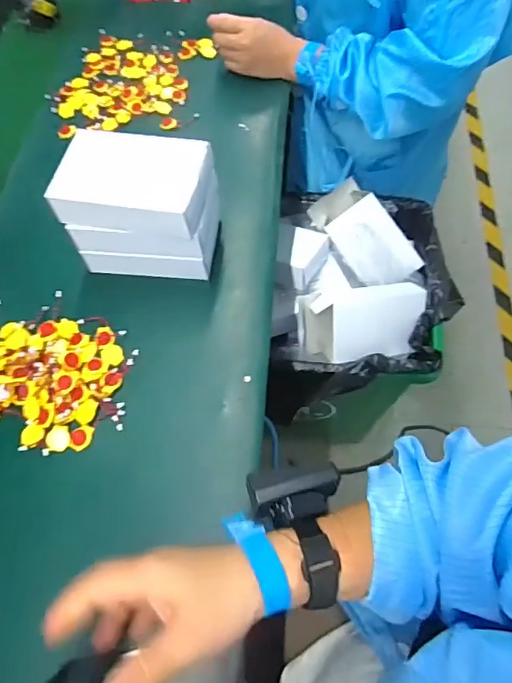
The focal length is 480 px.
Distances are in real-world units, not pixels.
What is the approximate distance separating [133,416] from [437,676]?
314 mm

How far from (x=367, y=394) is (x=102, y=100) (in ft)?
2.673

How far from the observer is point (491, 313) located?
131.6 cm

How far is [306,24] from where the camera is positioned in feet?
2.304

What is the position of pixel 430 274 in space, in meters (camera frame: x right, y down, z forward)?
(0.256, -0.100, 0.704)

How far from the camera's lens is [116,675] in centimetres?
30.1

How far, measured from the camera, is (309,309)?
2.144 ft

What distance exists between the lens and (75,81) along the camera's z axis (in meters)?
0.686

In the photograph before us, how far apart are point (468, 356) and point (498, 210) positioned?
492 millimetres

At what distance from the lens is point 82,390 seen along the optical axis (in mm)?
481

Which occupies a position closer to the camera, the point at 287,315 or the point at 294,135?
the point at 287,315

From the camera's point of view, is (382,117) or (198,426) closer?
(198,426)

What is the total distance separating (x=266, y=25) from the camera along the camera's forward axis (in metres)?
0.625

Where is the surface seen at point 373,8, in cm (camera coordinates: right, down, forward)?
(15.0, -42.5, 58.7)

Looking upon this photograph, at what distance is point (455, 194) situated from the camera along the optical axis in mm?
1405

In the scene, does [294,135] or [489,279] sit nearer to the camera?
[294,135]

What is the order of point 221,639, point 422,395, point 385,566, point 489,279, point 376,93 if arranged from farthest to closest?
1. point 489,279
2. point 422,395
3. point 376,93
4. point 385,566
5. point 221,639

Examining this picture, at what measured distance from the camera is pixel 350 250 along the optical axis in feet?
2.347

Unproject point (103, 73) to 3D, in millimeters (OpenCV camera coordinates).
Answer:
(-227, -400, 691)

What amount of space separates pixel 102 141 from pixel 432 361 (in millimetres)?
473

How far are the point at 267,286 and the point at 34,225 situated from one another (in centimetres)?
30.7

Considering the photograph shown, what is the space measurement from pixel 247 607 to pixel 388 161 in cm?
74.0

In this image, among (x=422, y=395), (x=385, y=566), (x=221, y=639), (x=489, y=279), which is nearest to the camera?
(x=221, y=639)
